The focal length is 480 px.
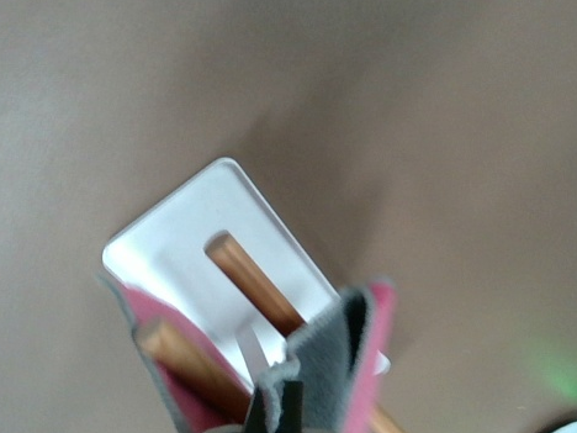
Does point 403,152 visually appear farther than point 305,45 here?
Yes

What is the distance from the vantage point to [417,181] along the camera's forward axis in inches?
14.04

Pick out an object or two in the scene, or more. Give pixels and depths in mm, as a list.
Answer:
- tray (220, 209): 318 mm
- cloth (340, 355): 184 mm

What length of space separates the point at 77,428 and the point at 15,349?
0.270ft

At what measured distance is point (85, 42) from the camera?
26.6cm

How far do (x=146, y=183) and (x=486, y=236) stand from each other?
10.80 inches

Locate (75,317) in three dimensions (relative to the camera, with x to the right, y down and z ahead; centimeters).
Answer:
(-14.2, 6.8, 32.1)

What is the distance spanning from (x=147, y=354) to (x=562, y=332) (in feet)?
1.455

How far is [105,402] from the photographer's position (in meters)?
0.351

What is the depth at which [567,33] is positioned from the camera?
345 mm

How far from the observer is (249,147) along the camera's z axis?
311 millimetres

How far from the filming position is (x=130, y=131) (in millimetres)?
288

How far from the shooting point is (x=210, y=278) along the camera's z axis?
33.3 cm

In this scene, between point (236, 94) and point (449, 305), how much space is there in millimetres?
259

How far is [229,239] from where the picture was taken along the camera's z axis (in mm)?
218

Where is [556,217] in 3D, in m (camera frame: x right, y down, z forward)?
(0.237, 0.001, 0.411)

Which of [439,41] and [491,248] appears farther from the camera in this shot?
[491,248]

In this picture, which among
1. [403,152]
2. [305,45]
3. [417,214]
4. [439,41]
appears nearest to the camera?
[305,45]
